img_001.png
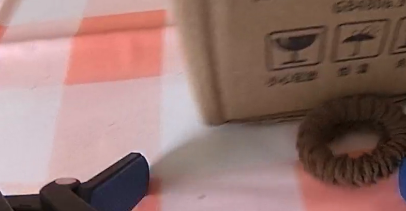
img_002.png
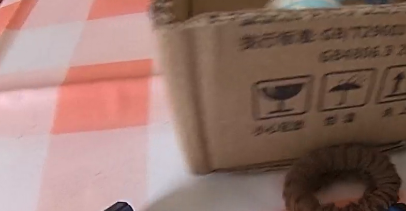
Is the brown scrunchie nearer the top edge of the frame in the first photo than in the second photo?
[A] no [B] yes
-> [B] yes
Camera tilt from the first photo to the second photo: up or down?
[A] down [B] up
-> [B] up
